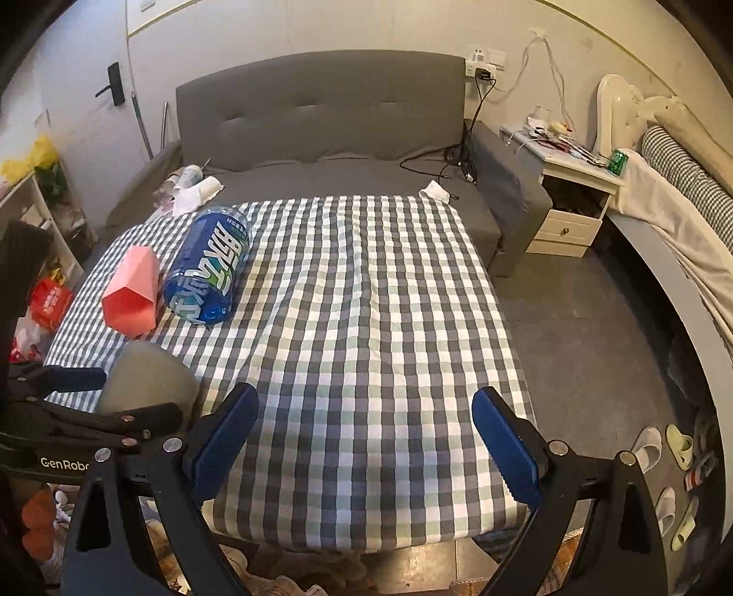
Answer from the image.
Operator: How far back from the lens is the cloth at (x=367, y=298)?
Robot: 9.8 in
Operator: Give me the direct distance from the cloth at (x=367, y=298) to the grey sofa at (x=321, y=106).
Robot: 37.0 in
Operator: Give me the range from the camera to the nightstand at (x=573, y=193).
Robot: 39.7 in
Operator: The spot at pixel (x=343, y=496) is how far from the camera?
Robot: 6.0 in
Operator: Between the spot at pixel (x=350, y=550) and the spot at pixel (x=541, y=175), which is nearer the lens?
Robot: The spot at pixel (x=350, y=550)
